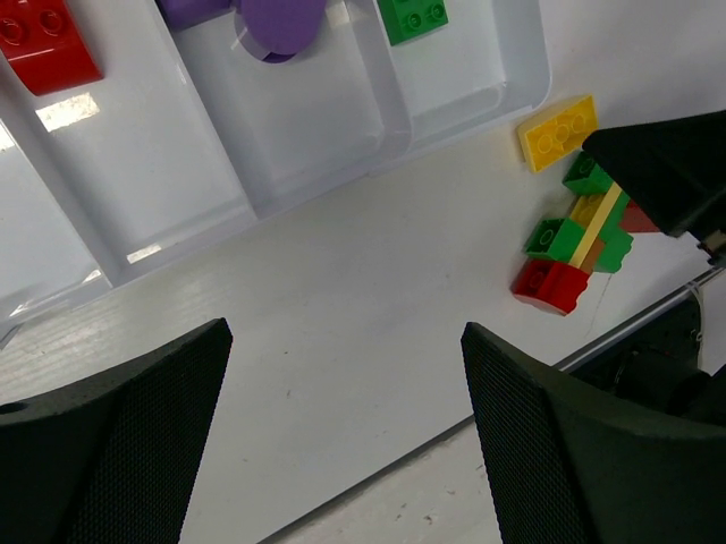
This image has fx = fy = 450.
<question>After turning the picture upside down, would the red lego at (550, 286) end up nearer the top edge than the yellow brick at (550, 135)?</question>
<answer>yes</answer>
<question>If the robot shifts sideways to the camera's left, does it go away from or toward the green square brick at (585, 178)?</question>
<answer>away from</answer>
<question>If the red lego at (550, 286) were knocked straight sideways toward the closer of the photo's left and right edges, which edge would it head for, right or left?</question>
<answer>right</answer>
